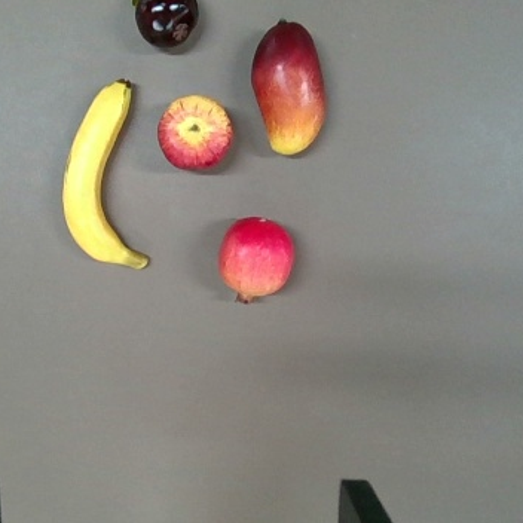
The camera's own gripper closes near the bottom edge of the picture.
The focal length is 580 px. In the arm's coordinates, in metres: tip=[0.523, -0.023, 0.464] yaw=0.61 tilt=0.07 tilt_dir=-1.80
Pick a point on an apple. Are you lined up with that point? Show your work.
Apple: pixel (195, 130)
Where the gripper would land: (219, 289)
Offset right in the image ≈ -0.019 m
Offset up in the image ≈ 0.161 m
Image right, in the arm's axes = (cos(yaw), sin(yaw)) = (cos(0.61), sin(0.61)) = (0.820, 0.573)
Image up, in the arm's axes = (-sin(yaw), cos(yaw)) = (-0.573, 0.820)
Move = offset right × image right + offset up × image up = -0.019 × (0.820, 0.573) + 0.161 × (-0.573, 0.820) = (-0.108, 0.121) m
Goal = tip + move = (0.523, -0.023) + (-0.108, 0.121) = (0.415, 0.098) m
Distance to move = √((-0.108)² + 0.121²) = 0.162 m
Lined up (within 0.02 m)? 0.162 ≥ 0.02, so no
